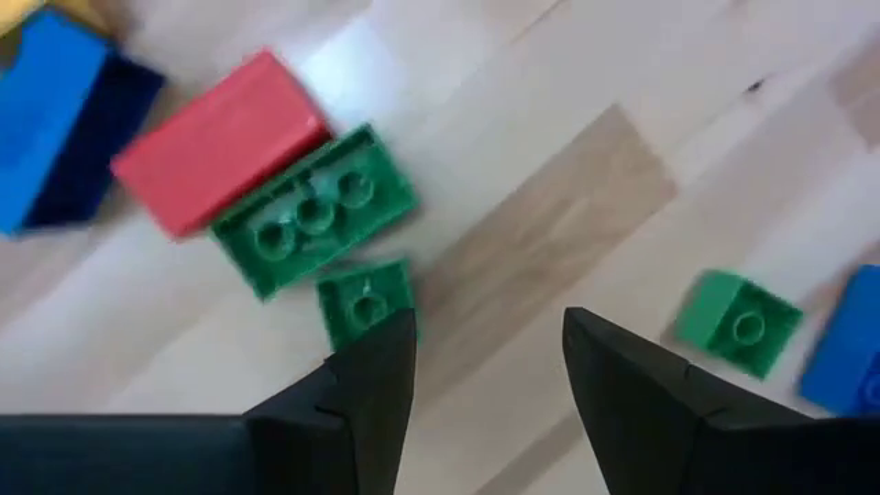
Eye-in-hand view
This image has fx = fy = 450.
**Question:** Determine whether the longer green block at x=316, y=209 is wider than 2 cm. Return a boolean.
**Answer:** true

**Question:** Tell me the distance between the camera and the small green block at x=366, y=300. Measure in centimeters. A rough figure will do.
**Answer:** about 16 cm

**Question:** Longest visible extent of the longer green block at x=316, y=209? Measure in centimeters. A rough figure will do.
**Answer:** about 6 cm

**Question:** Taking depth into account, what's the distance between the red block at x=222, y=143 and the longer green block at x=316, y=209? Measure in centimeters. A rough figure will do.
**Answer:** about 3 cm

